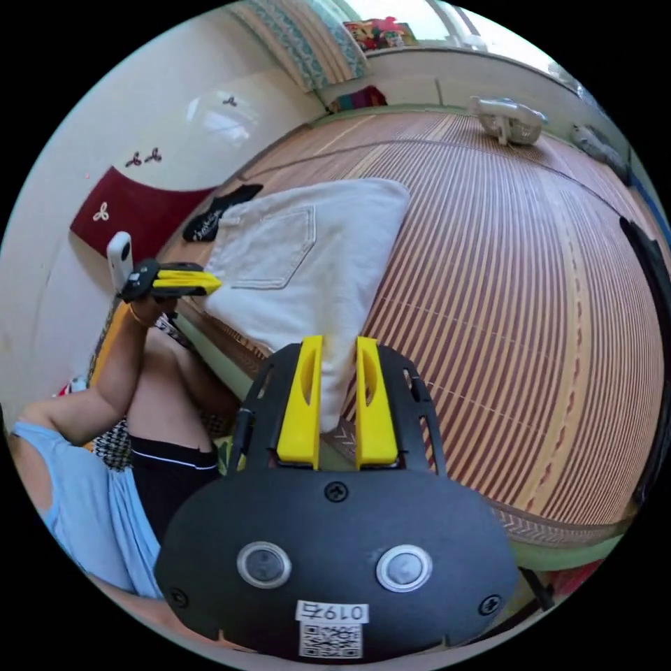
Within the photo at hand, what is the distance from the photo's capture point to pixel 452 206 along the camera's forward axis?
185mm

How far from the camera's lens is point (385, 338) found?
0.156 metres

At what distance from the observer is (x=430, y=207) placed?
17.9 centimetres

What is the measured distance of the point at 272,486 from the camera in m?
0.045

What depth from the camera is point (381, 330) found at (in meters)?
0.163

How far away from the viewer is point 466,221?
17.8 cm

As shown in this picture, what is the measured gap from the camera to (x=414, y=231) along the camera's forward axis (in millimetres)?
174
